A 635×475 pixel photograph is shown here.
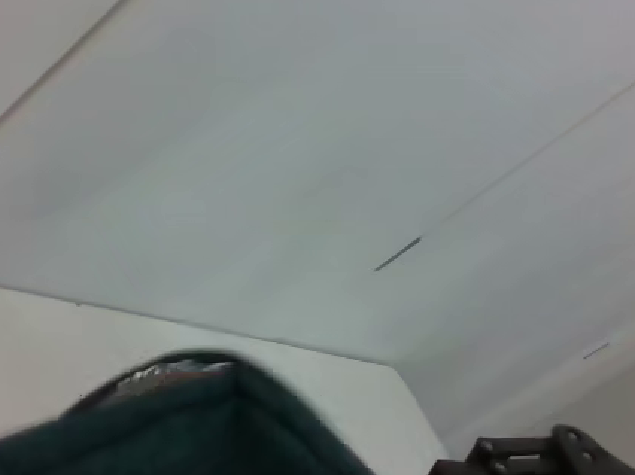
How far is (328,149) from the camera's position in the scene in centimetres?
50.9

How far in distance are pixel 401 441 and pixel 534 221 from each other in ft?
0.76

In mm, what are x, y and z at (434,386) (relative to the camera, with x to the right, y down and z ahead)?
(136, 174, 1058)

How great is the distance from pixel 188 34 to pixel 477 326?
24.29 inches

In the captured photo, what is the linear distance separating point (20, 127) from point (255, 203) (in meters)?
0.17

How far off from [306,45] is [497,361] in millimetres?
733

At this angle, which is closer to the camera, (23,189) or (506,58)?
(23,189)

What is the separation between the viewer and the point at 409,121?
525 millimetres

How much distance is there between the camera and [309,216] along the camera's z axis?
22.28 inches

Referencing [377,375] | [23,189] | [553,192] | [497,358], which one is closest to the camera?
[23,189]

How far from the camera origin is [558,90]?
0.57 m

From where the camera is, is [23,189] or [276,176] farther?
[276,176]

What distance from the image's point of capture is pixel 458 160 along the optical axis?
1.945ft

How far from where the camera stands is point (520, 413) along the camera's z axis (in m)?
1.40

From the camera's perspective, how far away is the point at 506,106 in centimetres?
56.2

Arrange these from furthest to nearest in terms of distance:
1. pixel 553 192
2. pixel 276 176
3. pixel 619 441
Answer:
pixel 619 441 → pixel 553 192 → pixel 276 176

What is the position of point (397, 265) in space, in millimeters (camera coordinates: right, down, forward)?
(61, 22, 700)

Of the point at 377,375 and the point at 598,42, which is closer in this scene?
the point at 598,42

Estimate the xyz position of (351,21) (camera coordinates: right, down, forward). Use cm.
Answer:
(1.5, -9.9, 42.6)

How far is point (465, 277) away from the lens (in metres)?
0.80

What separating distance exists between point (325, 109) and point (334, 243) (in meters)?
0.16

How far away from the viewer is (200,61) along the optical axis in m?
0.40

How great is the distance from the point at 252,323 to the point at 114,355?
0.16m
